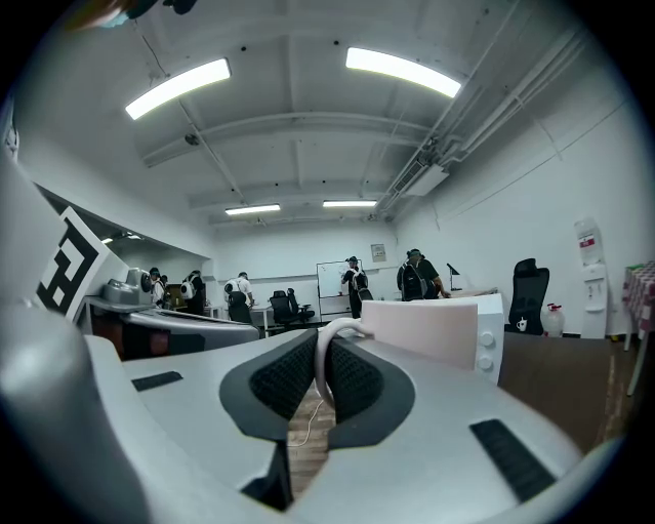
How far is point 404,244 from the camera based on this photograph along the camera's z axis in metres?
4.217

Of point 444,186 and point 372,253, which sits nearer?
point 444,186

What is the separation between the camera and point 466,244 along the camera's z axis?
2.251 meters

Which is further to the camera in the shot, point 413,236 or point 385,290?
point 385,290

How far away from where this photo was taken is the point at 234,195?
316.3 centimetres

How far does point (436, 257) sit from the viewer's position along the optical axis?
3069mm

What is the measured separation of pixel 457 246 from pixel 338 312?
3.012 m

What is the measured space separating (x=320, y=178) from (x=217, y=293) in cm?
423.0

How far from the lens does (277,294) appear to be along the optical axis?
367.2cm

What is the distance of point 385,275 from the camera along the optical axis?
14.516ft

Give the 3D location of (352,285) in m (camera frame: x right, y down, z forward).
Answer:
(0.541, 0.521, 3.365)

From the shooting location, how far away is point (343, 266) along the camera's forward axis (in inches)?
154.41

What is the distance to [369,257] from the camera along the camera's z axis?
14.624ft

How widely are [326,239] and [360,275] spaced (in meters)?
1.657

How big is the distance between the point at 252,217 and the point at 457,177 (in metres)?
4.863

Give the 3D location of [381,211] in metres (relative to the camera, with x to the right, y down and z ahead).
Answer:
(1.571, -1.449, 4.217)

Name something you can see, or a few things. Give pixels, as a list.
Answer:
- thin white handle [323,374]
